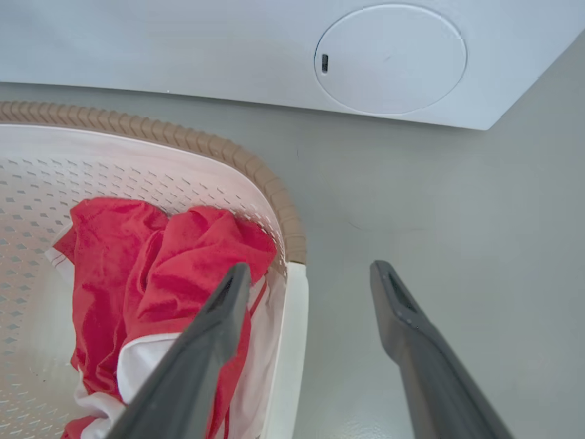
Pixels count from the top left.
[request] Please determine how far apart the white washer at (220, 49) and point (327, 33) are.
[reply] 8.8 cm
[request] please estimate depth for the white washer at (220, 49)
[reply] 24.7 cm
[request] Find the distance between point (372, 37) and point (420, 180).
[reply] 12.4 cm
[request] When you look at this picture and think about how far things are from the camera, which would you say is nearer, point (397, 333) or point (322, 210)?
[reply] Point (397, 333)
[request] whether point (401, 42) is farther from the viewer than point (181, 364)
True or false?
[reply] True
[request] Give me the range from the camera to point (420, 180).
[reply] 27.0 cm
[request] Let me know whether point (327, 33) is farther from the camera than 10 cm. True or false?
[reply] True
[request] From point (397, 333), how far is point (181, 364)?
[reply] 5.5 cm
